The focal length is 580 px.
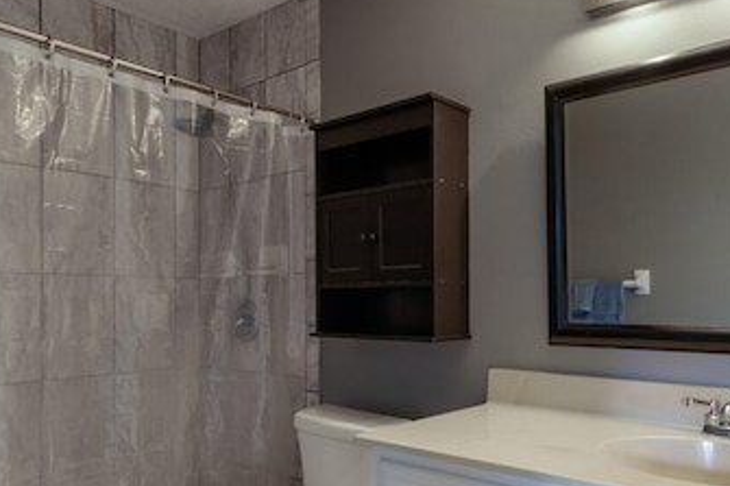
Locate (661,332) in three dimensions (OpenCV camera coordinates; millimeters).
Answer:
(715, 213, 1288)

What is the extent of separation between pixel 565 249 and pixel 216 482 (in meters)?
1.51

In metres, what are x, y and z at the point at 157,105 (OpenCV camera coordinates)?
(-0.67, -0.45, 2.18)

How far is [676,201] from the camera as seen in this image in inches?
51.6

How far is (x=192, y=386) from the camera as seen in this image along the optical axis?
2198mm

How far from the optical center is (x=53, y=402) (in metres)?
1.96

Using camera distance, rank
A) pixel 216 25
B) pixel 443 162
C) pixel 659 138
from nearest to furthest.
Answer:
1. pixel 659 138
2. pixel 443 162
3. pixel 216 25

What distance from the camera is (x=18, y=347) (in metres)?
1.93

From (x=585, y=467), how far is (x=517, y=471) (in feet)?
0.39

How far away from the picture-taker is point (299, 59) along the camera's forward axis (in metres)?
2.36

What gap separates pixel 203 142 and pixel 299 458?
1.20 metres

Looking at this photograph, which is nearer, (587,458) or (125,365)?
(587,458)

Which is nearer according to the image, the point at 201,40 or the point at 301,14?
the point at 301,14

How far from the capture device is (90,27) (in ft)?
8.14

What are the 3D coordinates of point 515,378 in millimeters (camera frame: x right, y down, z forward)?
(426, 377, 1551)

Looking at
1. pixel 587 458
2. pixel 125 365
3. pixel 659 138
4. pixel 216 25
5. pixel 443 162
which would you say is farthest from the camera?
pixel 216 25

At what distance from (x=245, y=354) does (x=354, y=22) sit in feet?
4.04

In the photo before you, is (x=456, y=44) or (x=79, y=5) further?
(x=79, y=5)

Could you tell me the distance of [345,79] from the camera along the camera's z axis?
2164 millimetres

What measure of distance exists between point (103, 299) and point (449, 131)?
126 cm

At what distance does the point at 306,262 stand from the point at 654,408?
132 centimetres

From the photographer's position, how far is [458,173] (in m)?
1.72

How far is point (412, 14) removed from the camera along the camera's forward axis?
1.95 meters
